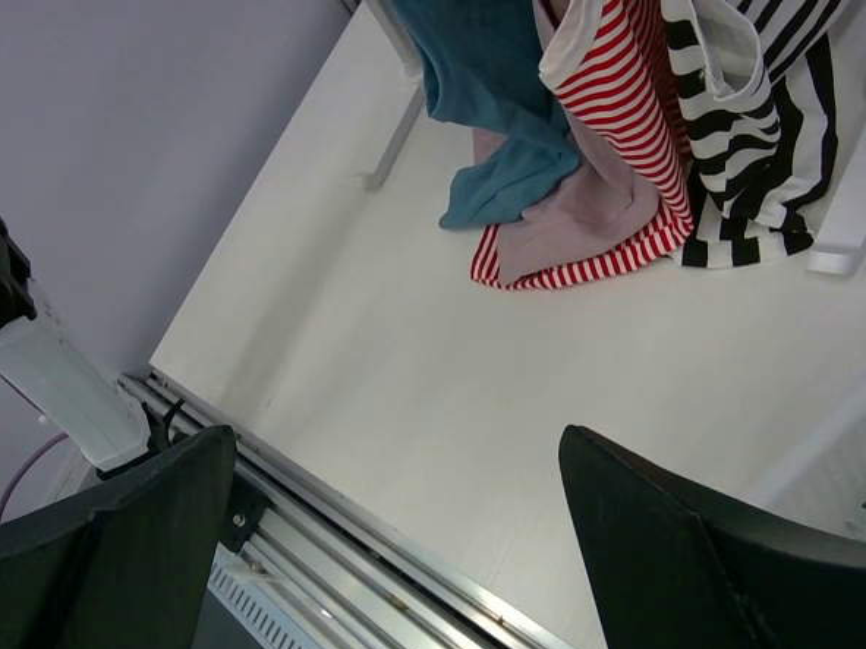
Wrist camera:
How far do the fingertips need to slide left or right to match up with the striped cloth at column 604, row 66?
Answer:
4.9 in right.
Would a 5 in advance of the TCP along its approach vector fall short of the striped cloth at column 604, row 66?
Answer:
Yes.
